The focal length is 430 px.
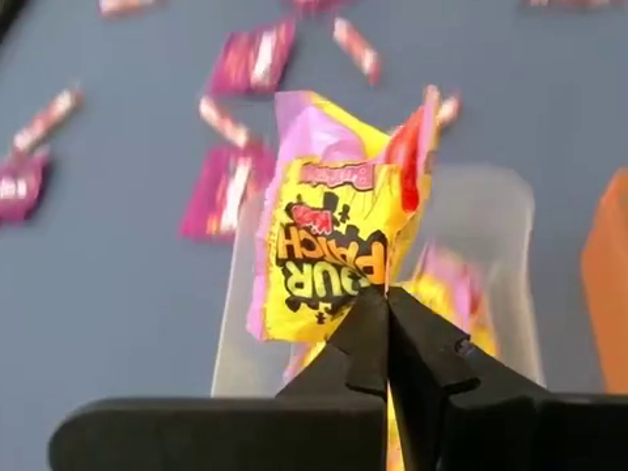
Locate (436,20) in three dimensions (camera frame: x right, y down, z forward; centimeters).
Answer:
(11.1, -19.5, 37.8)

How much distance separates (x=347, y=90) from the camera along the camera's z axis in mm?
357

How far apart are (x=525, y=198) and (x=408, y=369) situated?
241mm

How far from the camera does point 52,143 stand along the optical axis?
0.397m

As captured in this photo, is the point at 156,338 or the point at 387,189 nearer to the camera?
the point at 387,189

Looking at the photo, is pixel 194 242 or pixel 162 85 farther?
pixel 162 85

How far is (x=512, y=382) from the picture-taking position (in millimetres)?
59

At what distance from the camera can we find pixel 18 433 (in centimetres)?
27.0

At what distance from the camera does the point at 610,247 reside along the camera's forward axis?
19.4cm

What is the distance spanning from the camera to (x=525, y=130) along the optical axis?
303 millimetres

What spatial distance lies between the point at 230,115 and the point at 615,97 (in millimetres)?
304

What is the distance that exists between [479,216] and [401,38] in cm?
19.9

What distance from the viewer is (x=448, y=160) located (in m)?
0.304

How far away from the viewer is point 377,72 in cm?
35.5

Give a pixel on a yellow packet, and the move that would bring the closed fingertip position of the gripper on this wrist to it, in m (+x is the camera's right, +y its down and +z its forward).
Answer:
[326, 236], offset (-0.014, -0.020, 0.002)

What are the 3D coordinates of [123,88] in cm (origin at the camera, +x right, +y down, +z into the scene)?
(-18.1, -14.1, 41.7)

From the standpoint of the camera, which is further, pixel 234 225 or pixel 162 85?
pixel 162 85

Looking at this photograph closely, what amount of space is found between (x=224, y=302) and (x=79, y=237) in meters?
0.140
